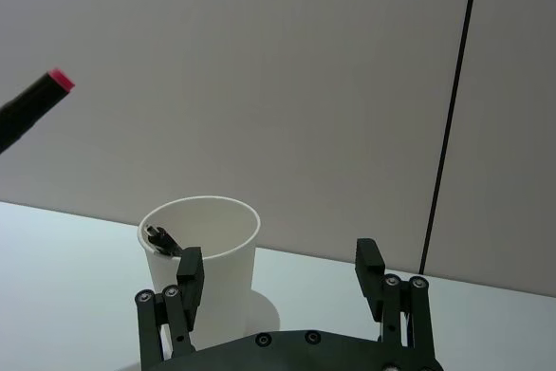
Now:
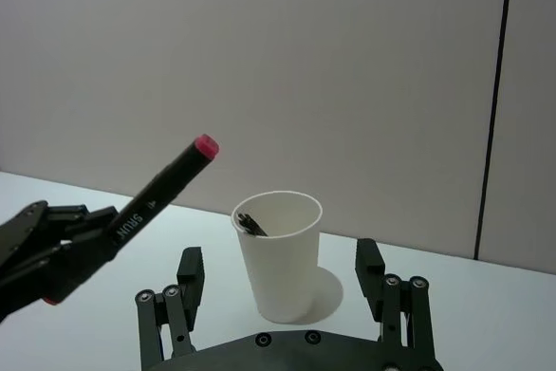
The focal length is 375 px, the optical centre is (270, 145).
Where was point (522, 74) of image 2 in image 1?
[484, 66]
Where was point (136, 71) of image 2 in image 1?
[17, 40]
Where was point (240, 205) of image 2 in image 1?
[151, 215]
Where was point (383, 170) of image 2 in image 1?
[326, 173]
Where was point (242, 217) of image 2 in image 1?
[153, 232]
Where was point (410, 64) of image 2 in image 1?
[364, 49]
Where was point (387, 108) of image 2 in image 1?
[335, 100]
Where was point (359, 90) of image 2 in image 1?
[303, 77]
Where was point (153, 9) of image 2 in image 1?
out of view
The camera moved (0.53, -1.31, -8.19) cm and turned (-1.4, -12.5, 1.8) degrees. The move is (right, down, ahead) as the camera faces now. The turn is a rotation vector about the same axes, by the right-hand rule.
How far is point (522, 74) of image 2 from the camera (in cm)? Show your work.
In image 1: (484, 66)
Lens distortion: small
With the camera's turn undone = (484, 66) rotated by (1.4, 12.5, -1.8) degrees = (609, 32)
Disparity in x = 609 - 522 = 87 px
Pixels from centre = 609 - 270 = 339 px
Depth = (focal length × move right - pixels from centre × move ahead) / disparity = (375 × 0.53 - 339 × (-8.19)) / 87 = (198.75 - (-2776.41)) / 87 = 2975.16 / 87 = 34.2 cm
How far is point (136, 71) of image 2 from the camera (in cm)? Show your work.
In image 1: (17, 40)
Lens distortion: small
With the camera's turn undone = (17, 40) rotated by (1.4, 12.5, -1.8) degrees = (118, 48)
Disparity in y = 48 - 71 = -23 px
Pixels from centre = 48 - 145 = -97 px
Depth = (focal length × move down - pixels from centre × move ahead) / disparity = (375 × (-1.31) - (-97) × (-8.19)) / (-23) = (-491.25 - 794.43) / (-23) = -1285.68 / (-23) = 55.9 cm
